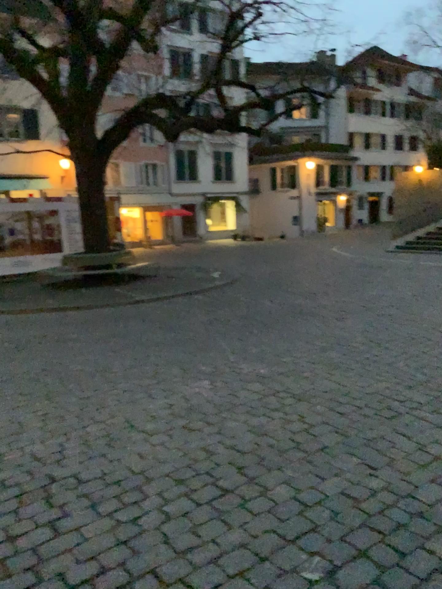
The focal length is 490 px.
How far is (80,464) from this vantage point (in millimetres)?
2881

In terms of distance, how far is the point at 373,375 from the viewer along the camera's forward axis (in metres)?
4.20

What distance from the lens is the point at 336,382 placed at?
4.08 metres

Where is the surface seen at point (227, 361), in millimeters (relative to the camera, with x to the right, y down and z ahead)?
(79, 733, 4926)

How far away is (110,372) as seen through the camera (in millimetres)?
4738

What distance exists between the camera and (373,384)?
3.97 meters

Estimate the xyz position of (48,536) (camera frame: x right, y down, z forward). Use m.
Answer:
(-0.78, 1.13, 2.24)

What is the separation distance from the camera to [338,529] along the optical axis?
7.05ft

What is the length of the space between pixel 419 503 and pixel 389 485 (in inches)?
7.2

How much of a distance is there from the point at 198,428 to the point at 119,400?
920 millimetres

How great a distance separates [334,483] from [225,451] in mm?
693

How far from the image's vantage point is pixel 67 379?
4.59m

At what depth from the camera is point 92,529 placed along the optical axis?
2.26 meters

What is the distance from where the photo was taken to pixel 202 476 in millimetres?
2654

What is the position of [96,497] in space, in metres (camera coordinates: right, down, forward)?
(-0.63, 1.07, 2.52)

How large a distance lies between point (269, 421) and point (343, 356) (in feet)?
5.60

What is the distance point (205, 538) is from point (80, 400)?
214cm
